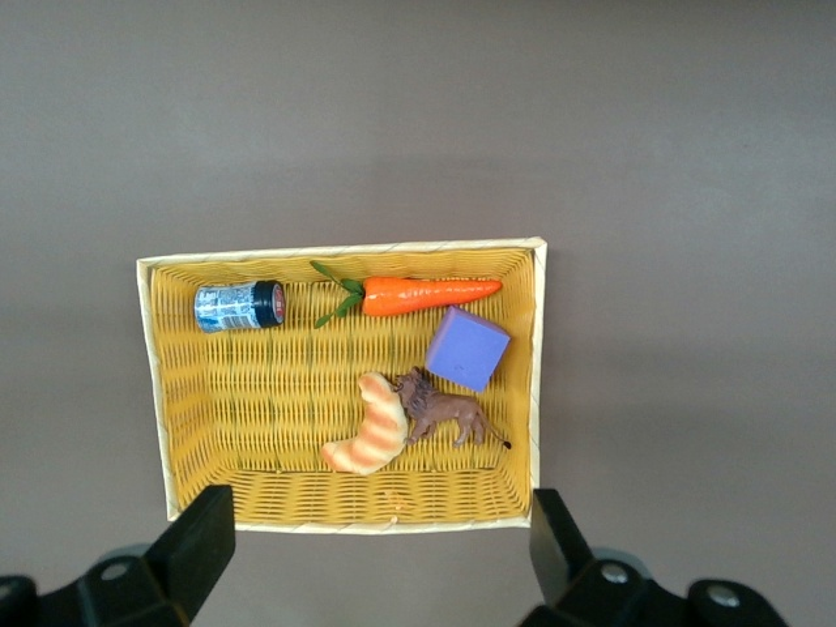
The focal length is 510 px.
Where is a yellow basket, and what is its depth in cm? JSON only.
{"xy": [165, 418], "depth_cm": 50.9}
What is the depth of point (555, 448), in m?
0.56
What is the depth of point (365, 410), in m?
0.54
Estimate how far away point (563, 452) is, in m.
0.56
